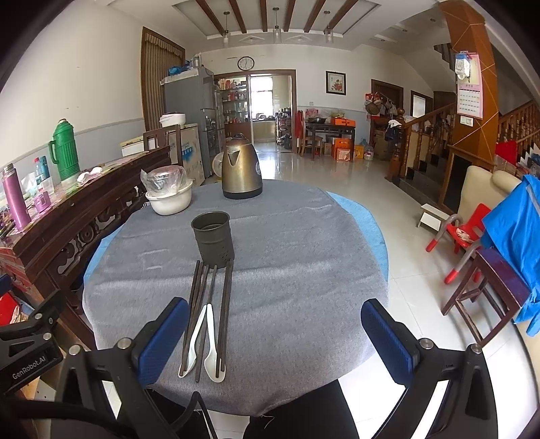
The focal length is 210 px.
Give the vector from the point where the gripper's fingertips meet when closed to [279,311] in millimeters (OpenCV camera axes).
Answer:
(9, 86, 206)

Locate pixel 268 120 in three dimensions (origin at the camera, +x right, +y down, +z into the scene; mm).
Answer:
(-106, -2796, 4345)

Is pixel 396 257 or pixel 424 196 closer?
pixel 396 257

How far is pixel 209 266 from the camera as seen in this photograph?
425 mm

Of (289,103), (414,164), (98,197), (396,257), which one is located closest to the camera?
(98,197)

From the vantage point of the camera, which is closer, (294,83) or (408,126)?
(408,126)

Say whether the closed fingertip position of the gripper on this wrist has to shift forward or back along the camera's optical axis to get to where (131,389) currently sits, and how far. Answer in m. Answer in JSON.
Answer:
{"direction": "back", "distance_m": 0.087}

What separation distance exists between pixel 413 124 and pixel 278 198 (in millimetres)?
2900

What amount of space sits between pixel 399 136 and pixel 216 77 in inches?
150.64

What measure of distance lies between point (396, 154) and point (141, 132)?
3571mm

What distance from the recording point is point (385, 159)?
3.95 m

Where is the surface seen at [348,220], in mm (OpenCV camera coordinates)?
(208, -49, 548)

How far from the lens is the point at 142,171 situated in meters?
0.60

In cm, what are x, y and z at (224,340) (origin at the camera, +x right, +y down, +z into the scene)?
(-7.5, 15.7, 28.8)

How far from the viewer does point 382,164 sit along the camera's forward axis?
3703 millimetres

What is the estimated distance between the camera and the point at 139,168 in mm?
742

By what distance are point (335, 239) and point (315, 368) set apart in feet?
1.07

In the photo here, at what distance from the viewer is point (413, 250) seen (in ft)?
4.54

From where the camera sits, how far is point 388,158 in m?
3.85

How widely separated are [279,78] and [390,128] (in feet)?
9.35

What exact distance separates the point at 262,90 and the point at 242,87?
19.12 inches

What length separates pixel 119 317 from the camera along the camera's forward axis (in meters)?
0.30

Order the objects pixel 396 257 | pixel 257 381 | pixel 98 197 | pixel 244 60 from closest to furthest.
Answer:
pixel 257 381, pixel 98 197, pixel 396 257, pixel 244 60

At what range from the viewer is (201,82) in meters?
2.20

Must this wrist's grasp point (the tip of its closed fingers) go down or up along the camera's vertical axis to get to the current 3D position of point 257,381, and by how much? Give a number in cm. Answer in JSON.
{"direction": "down", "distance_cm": 15.8}

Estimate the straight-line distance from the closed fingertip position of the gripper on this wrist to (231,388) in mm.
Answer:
200
